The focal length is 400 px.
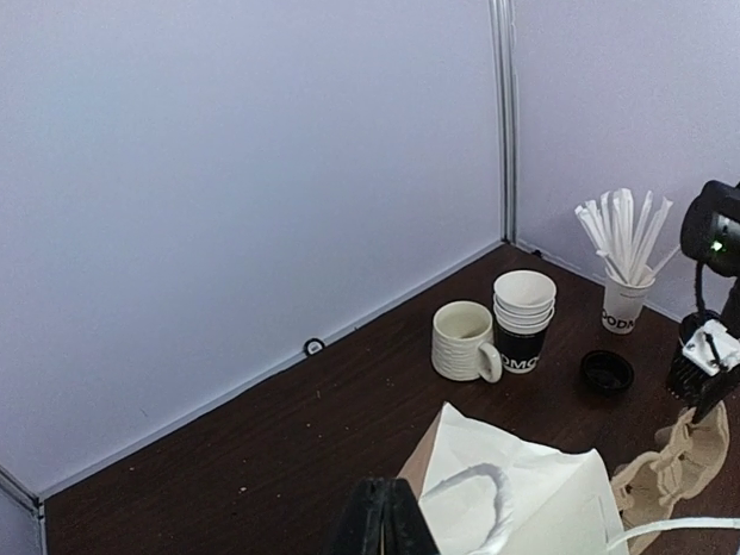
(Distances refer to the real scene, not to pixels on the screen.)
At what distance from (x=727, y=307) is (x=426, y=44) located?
0.627 m

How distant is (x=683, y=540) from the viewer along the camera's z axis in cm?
29.8

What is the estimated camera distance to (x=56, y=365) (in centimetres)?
46.6

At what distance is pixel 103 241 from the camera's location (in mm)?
464

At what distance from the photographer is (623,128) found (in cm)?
60.3

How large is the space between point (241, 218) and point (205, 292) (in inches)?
4.97

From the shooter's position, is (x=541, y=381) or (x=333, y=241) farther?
(x=333, y=241)

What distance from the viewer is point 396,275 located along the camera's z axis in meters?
0.801

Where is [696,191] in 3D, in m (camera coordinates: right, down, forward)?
(0.567, -0.156, 0.528)

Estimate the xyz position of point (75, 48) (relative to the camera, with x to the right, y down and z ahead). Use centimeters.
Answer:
(-36.8, -28.8, 35.2)

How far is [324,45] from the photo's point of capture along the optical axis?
1.786ft

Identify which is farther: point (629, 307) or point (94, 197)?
point (629, 307)

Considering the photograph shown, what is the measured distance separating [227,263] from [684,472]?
0.653m

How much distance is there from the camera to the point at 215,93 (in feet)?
1.590

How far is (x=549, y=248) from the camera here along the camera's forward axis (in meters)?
0.878

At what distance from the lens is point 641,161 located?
60.0 centimetres

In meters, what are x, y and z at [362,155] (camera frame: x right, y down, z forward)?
(-0.013, -0.207, 0.659)

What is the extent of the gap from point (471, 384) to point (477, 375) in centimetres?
1.7

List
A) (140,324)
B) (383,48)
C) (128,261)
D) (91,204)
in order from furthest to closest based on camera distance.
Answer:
(383,48)
(140,324)
(128,261)
(91,204)

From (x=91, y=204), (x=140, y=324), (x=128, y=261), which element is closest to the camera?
(x=91, y=204)

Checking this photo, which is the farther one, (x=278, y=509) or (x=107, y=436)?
(x=107, y=436)

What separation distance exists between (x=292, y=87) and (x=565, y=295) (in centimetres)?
61.5

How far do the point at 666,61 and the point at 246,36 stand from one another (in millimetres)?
664
